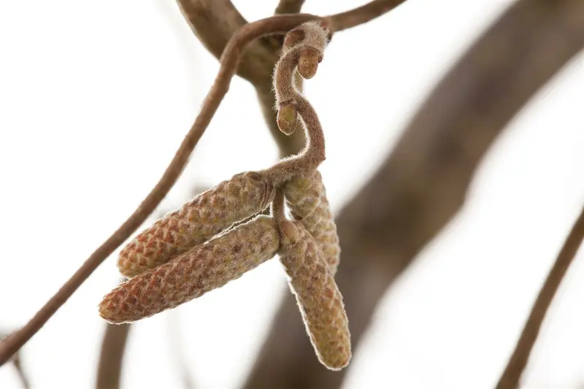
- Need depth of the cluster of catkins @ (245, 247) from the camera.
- 0.129 m
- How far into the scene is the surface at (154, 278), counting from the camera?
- 0.126 m
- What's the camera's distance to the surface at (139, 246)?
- 0.128 m
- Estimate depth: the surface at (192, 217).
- 0.128 m
